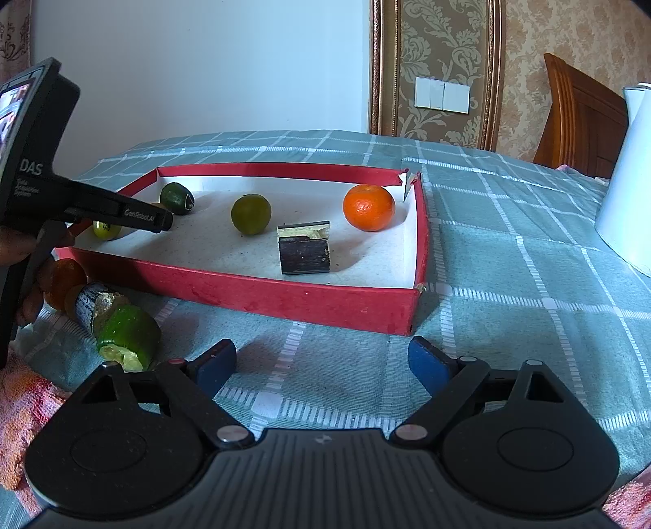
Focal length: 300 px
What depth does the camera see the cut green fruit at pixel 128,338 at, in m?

0.13 m

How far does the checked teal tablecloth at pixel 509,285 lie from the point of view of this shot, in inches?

8 in

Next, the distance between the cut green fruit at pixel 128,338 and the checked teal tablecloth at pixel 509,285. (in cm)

26 cm

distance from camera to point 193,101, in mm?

777 mm

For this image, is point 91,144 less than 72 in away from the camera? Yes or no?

yes

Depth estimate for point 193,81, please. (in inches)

29 in

